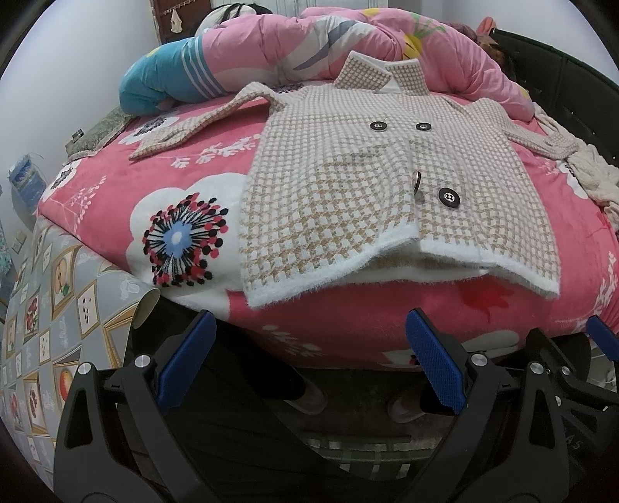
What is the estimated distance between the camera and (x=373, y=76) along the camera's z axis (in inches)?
18.91

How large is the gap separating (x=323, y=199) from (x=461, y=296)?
0.571 feet

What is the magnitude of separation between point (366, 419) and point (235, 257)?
0.579m

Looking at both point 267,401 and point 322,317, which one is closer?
point 322,317

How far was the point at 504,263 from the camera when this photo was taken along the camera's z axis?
0.182m

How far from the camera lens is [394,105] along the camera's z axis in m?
0.419

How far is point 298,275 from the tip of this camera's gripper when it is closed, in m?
0.076

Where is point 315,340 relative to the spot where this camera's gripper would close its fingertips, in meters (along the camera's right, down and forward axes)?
(0.005, 0.073, 0.130)

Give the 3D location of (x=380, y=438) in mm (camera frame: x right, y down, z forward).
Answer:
(185, 515, 466)

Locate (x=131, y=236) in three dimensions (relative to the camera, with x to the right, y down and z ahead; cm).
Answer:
(-25.7, -1.5, 26.8)

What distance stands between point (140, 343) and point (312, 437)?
0.524m

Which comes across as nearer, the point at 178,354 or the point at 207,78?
the point at 178,354

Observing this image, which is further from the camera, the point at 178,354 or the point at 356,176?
the point at 356,176

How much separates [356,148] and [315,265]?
0.160 m

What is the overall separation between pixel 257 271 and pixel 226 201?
0.365 feet

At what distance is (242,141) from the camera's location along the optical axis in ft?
1.218

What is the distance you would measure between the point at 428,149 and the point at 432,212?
123 mm

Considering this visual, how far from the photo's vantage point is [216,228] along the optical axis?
0.253 metres

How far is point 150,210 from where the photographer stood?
28.1 centimetres

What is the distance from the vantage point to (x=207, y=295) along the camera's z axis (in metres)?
0.254

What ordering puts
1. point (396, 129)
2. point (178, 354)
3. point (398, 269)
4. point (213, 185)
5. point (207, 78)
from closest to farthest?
point (178, 354), point (398, 269), point (213, 185), point (396, 129), point (207, 78)

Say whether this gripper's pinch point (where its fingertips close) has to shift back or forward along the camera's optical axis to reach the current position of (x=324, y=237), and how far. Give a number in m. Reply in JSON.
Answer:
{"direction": "forward", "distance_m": 0.085}

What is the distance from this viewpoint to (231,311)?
0.252m

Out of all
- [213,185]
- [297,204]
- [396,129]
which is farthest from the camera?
[396,129]

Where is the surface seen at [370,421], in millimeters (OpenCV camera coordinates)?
(158, 474, 504)

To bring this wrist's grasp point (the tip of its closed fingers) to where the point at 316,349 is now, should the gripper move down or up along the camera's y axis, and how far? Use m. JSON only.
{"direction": "down", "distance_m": 0.104}

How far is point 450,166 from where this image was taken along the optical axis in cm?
26.0
